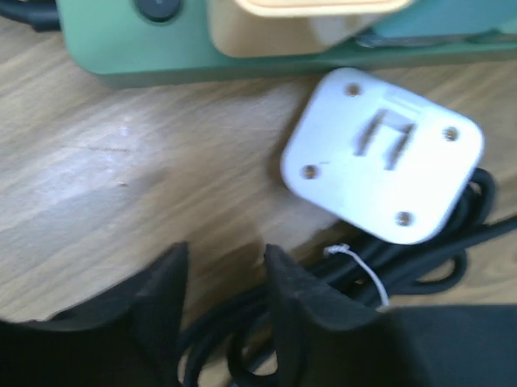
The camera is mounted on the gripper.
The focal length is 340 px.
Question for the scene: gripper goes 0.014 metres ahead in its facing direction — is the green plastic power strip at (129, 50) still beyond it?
yes
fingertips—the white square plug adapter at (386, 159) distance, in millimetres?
74 millimetres
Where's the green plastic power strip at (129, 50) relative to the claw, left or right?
left
